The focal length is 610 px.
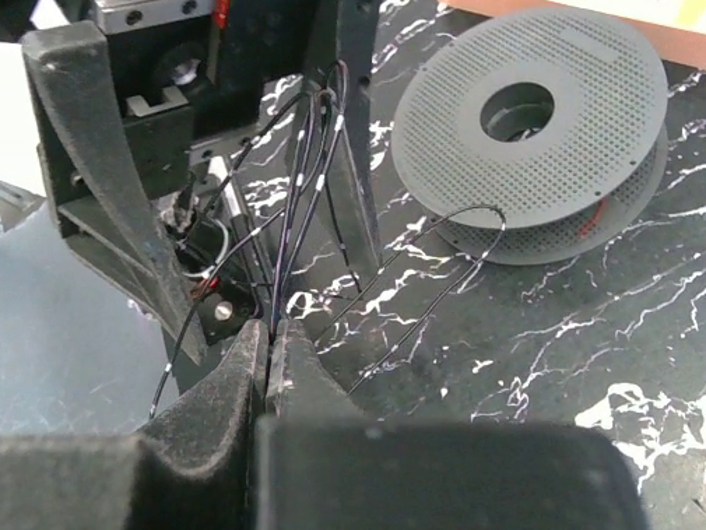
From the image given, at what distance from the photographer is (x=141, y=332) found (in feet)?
2.057

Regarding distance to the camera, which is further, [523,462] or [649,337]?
[649,337]

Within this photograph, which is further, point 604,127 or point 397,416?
point 397,416

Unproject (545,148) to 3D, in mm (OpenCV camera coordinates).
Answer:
(136, -83, 441)

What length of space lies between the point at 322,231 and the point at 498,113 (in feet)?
0.633

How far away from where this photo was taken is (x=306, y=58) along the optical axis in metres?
0.244

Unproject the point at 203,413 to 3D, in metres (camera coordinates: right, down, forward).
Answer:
(-0.021, 0.021, 0.085)

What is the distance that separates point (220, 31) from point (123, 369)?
48.7cm

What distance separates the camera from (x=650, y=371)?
41.8 centimetres

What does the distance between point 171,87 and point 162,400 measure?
42.0 cm

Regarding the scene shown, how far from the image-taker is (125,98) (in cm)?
21.6

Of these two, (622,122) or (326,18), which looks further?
(622,122)

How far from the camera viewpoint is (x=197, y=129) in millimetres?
247

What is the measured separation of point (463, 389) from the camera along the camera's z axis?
46.4 cm

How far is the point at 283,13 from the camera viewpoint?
0.221 m

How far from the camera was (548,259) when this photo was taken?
0.477 meters

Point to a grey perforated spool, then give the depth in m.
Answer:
[530,127], 0.485 m

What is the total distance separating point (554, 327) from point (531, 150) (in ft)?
0.427
